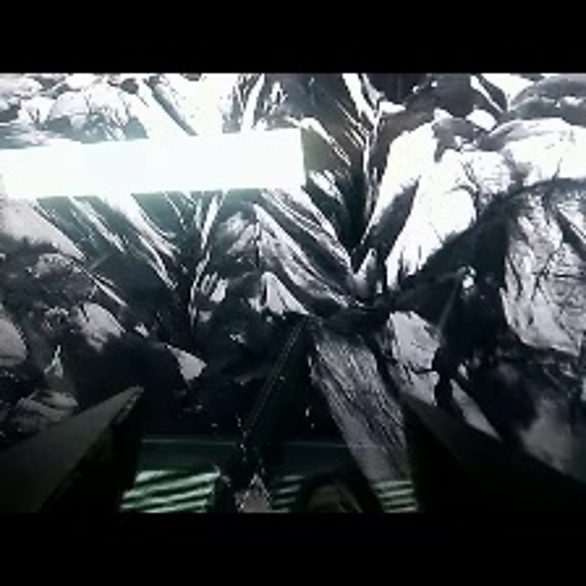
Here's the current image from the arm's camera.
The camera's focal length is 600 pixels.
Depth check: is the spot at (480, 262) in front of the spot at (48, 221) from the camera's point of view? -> yes
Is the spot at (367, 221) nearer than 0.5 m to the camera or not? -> yes
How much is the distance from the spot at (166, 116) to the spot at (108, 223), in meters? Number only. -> 0.066
